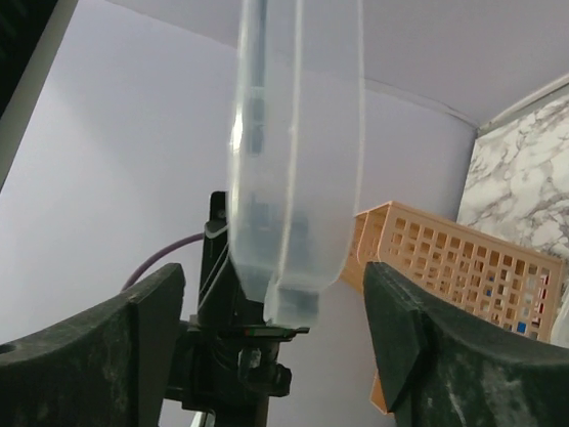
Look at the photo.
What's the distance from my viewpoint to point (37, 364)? roughly 6.1 centimetres
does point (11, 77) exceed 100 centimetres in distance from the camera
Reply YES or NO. YES
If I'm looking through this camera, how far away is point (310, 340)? roughly 83.7 centimetres
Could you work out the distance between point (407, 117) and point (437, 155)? roughly 11.1 centimetres
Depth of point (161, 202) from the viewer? roughly 81.9 centimetres
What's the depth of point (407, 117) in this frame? roughly 91.9 centimetres
